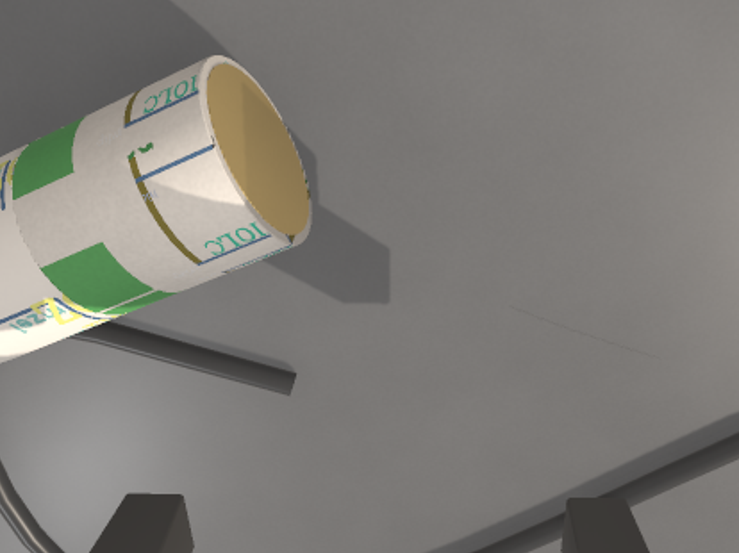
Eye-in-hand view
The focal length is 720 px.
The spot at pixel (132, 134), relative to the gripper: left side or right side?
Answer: Left.
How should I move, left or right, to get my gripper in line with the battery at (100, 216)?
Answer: Left.
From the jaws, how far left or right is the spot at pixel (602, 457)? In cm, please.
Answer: Right: 5.0 centimeters.
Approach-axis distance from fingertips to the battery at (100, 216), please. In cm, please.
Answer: ~0.7 centimeters.
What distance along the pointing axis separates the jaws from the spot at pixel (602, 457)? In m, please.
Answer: ~0.040 meters.
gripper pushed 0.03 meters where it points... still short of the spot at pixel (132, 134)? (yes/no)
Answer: No.
